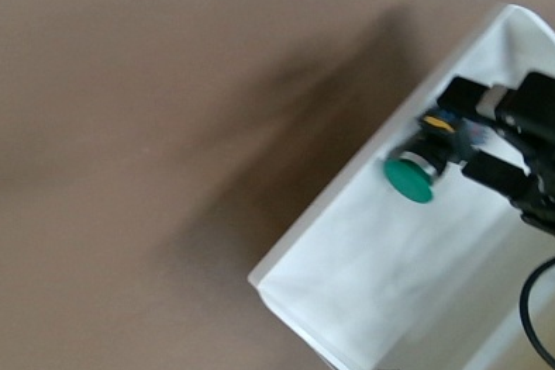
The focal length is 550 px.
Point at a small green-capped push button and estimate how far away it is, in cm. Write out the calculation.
Location: (413, 177)
Edges: (389, 159), (430, 201)
Apparent span = √((430 - 389)² + (201 - 159)²) = 59 px
Real span ≈ 3.9 cm
Depth = focal length × real span / apparent span = 550 × 3.9 / 59 = 36.4 cm
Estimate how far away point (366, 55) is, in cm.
42.2
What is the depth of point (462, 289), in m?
0.484
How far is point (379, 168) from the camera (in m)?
0.367
